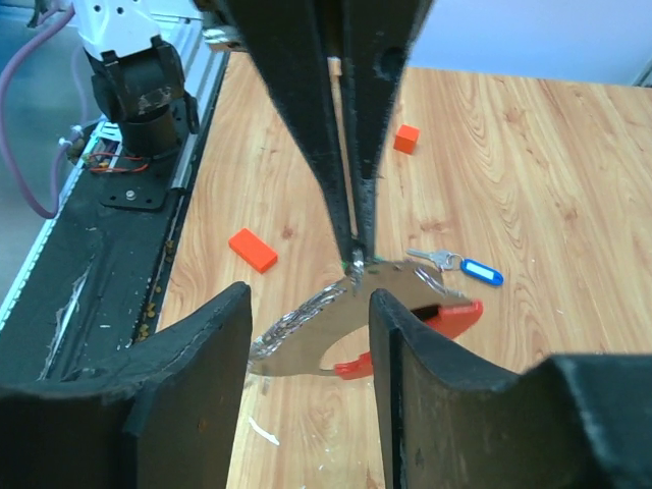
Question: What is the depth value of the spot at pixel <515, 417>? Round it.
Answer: 4 centimeters.

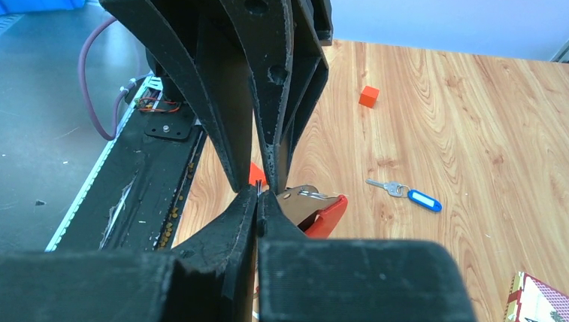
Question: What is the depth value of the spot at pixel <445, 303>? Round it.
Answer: 3 centimeters.

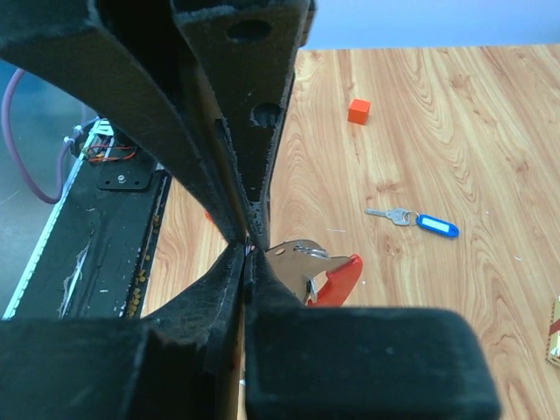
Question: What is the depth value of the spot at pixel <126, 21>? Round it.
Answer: 7 centimeters.

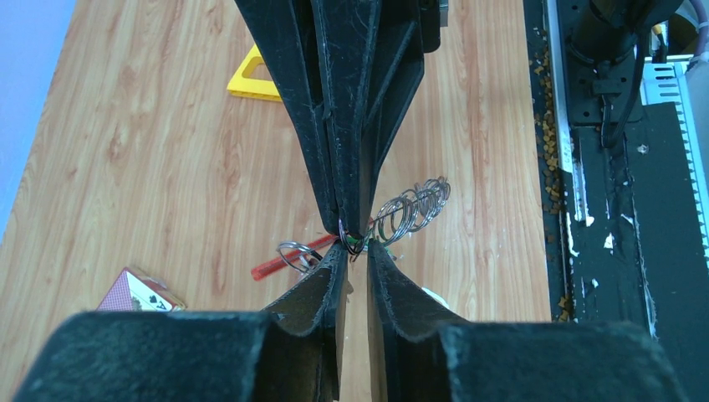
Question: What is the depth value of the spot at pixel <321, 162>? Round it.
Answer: 12 centimeters.

